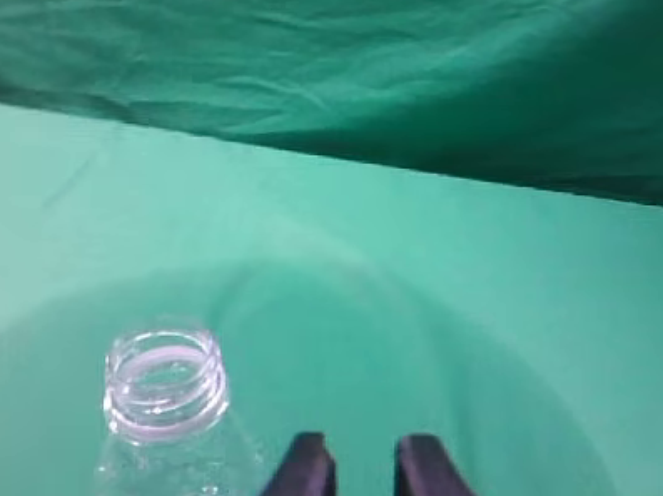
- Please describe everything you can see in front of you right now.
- A clear, uncapped object with a threaded neck stands at the lower left, in front of a smooth pale green surface with soft shadows on it. Darker green, wrinkled material runs across the top, and two dark gripper fingertips show at the bottom edge.
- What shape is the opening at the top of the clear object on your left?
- The opening is round.
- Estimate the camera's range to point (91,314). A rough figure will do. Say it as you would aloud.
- Forty-nine centimetres
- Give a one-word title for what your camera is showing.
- Bottle
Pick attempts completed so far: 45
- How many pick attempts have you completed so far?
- I have completed 45 pick attempts so far.
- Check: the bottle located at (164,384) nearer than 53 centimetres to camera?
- Yes
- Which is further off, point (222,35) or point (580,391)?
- Point (222,35)
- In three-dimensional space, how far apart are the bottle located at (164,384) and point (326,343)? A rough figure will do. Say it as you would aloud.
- Twenty-six centimetres
